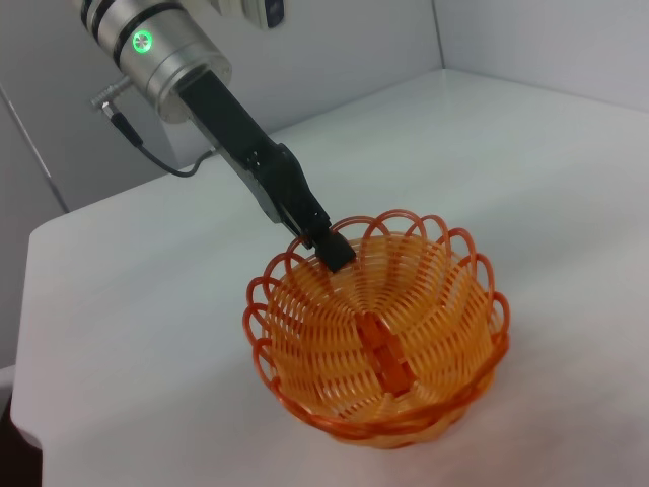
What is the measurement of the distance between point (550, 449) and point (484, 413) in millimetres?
37

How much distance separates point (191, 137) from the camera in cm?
81.5

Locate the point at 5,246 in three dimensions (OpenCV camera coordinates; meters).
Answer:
(-0.576, 0.002, 1.097)

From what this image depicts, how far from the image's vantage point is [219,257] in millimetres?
542

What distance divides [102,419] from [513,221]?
308 millimetres

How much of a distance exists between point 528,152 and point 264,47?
383mm

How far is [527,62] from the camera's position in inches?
27.26

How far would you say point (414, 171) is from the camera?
58.4 cm

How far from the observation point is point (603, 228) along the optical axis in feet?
1.350

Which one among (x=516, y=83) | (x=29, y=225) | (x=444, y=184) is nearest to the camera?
(x=444, y=184)

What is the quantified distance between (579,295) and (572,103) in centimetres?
33.6

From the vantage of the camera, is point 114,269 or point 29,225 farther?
point 29,225

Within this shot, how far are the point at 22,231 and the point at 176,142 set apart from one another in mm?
458

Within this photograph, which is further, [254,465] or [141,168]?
[141,168]

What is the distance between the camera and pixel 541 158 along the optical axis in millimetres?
532

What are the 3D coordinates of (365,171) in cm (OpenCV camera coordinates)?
(3.5, -7.4, 61.8)

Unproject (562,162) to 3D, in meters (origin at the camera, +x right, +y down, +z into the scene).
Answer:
(0.192, -0.068, 0.513)

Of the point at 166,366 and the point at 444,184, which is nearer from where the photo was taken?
the point at 166,366

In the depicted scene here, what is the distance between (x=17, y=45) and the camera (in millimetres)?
954

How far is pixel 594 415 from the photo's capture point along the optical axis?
280 millimetres

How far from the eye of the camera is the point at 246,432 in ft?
1.101

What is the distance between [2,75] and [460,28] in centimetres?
70.1

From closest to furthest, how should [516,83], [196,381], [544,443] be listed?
1. [544,443]
2. [196,381]
3. [516,83]
